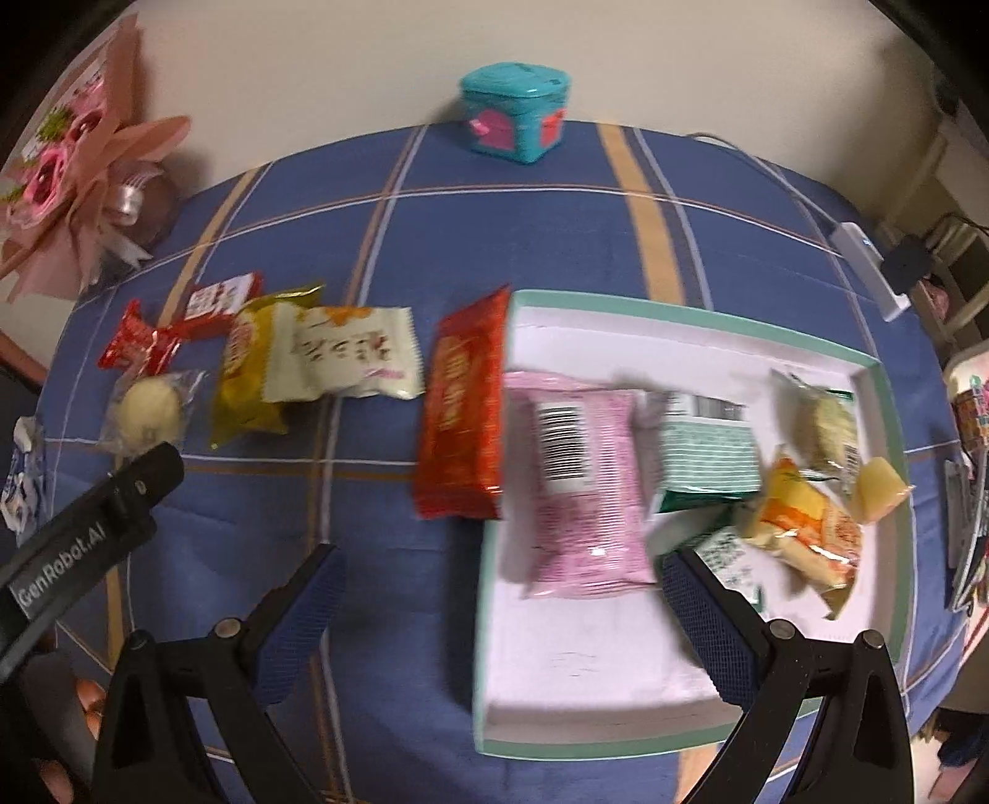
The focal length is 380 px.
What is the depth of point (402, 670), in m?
0.165
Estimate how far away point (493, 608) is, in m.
0.173
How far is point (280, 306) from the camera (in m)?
0.192
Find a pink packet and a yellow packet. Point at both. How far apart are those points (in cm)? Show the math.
Pink packet: at (588, 506), depth ≈ 15.4 cm
Yellow packet: at (238, 403), depth ≈ 17.9 cm
Offset in the image plane ≈ 19.2 cm
Depth offset = 17.9 - 15.4 = 2.5 cm
Total distance = √(offset in the image plane² + depth offset²) = √(19.2² + 2.5²) = 19.4 cm
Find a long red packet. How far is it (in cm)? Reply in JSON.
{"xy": [458, 470], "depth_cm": 16.4}
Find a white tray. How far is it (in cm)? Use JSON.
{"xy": [572, 679], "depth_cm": 16.1}
